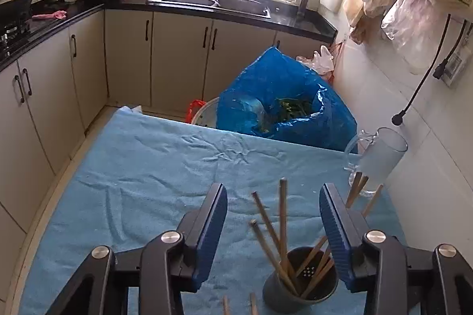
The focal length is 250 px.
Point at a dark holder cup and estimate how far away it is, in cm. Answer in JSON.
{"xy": [277, 296], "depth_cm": 26.7}
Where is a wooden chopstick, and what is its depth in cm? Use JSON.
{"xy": [252, 296], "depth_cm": 30.6}
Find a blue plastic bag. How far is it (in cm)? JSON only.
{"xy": [250, 106], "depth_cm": 79.7}
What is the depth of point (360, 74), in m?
1.022
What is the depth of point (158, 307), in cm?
4.6
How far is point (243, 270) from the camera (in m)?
0.339
